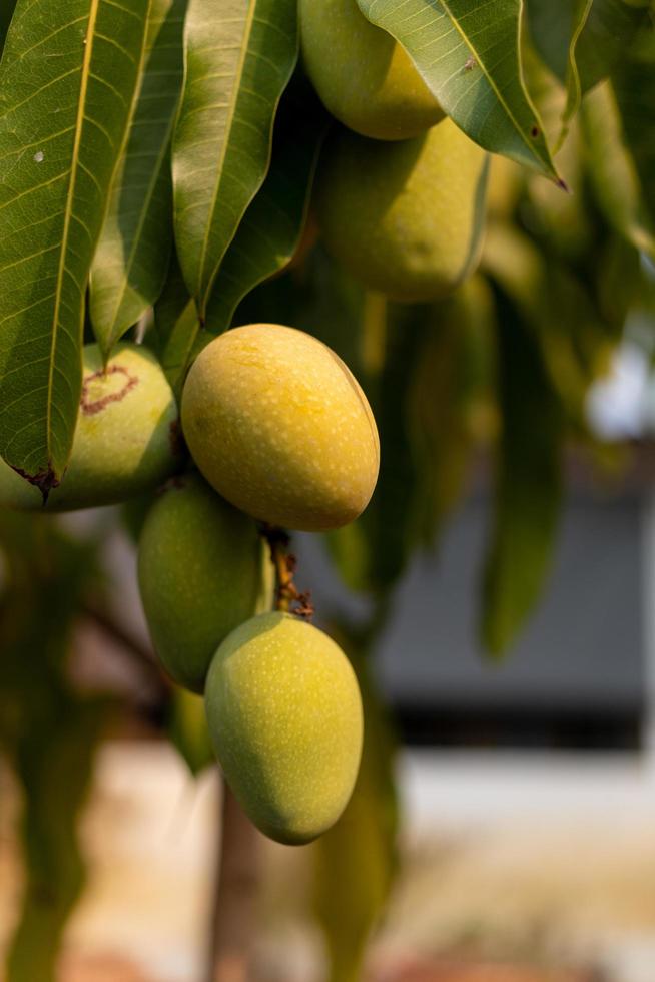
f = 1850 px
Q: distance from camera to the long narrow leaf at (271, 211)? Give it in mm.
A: 832 mm
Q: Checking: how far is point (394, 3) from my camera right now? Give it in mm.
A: 773 mm
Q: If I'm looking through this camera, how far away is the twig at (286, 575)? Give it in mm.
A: 833 mm
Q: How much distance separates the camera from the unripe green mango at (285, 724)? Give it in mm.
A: 780 mm
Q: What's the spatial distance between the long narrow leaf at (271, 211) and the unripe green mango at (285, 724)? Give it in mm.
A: 230 mm
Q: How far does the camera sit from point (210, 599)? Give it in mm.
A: 814 mm
